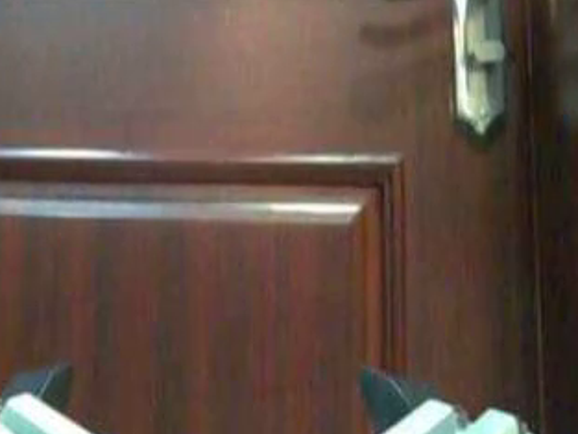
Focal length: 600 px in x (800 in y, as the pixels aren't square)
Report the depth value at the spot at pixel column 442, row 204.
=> ~569 millimeters
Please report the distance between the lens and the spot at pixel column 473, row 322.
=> ~564 millimeters
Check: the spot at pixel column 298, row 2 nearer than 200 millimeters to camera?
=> No
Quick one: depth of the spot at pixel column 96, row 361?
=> ~531 millimeters
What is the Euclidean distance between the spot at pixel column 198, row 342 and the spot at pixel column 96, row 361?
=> ~94 millimeters
